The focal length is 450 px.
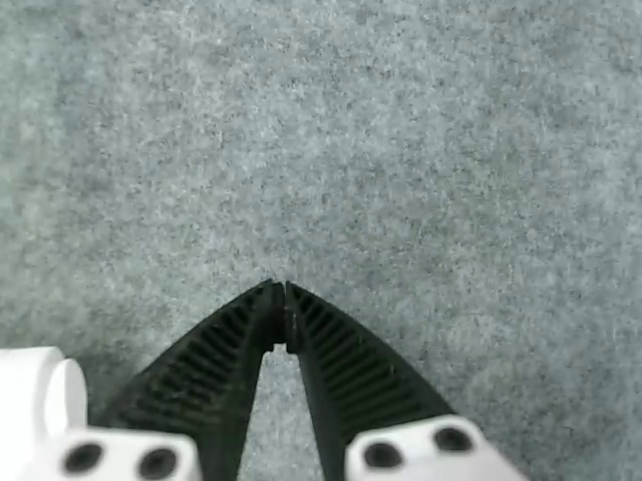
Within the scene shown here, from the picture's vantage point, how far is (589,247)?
0.159 metres

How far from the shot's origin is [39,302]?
0.466 ft

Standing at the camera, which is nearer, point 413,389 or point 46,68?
point 413,389

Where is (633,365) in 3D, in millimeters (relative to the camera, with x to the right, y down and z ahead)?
(110, 46, 158)

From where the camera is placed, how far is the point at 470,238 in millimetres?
155

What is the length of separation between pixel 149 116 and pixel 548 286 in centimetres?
14.4

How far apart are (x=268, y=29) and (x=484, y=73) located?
0.074m

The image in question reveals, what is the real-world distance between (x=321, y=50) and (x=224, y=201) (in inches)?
2.35

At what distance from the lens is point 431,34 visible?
0.155 meters

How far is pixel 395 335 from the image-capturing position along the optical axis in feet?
0.496

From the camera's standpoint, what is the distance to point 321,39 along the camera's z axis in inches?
5.98

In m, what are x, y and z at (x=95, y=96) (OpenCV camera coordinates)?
(-0.069, -0.043, 0.144)

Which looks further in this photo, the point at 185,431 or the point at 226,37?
the point at 226,37

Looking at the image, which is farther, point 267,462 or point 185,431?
point 267,462

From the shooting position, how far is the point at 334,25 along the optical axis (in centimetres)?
15.2

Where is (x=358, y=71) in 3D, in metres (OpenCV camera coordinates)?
(0.014, -0.054, 0.153)

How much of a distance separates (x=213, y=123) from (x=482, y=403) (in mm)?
128

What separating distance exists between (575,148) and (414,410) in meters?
0.120

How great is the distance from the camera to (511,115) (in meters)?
0.157

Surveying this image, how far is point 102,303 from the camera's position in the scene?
0.144m

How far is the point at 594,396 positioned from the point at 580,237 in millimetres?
55
